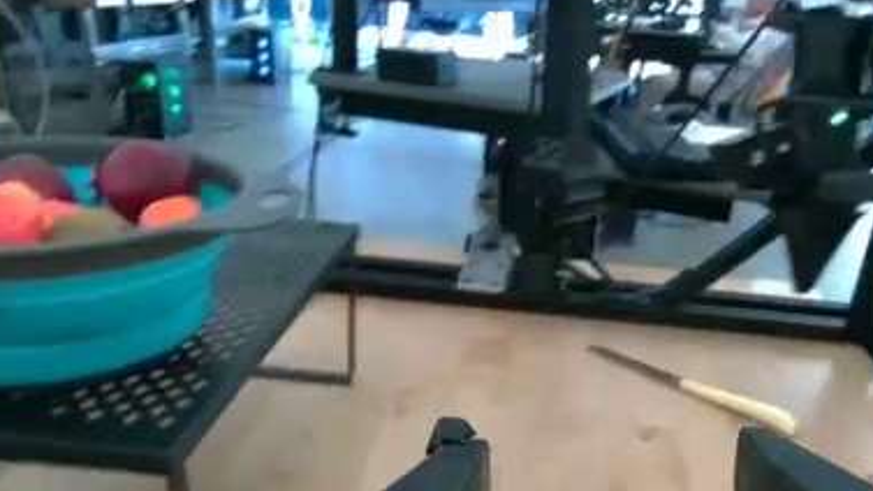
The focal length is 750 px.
To be in line with the red ball at (147, 174), the fingertips should slide 219 millimeters to the left.
Seen from the wrist camera, the blue bowl at (33, 316) is offset from the fingertips by 213 millimeters to the left.
By my estimate, the blue bowl at (33, 316) is 297 millimeters from the camera.
